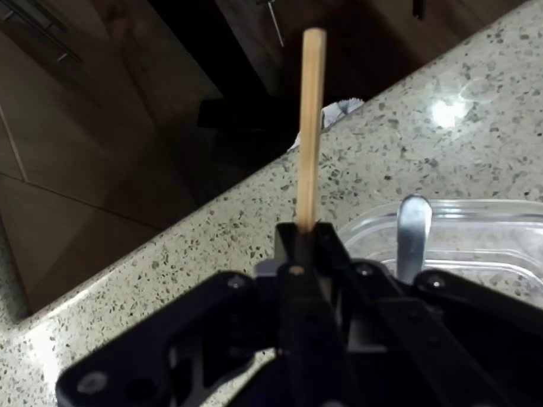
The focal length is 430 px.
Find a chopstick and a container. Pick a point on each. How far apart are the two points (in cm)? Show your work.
Chopstick: pixel (310, 130), depth ≈ 15.2 cm
Container: pixel (500, 208), depth ≈ 23.6 cm
Gap in the image plane ≈ 12.1 cm
Depth gap = 23.6 - 15.2 = 8.4 cm
Distance = √(gap in the image plane² + depth gap²) = √(12.1² + 8.4²) = 14.7 cm
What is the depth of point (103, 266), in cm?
53.3
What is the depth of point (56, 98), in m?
0.704
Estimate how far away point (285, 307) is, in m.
0.105
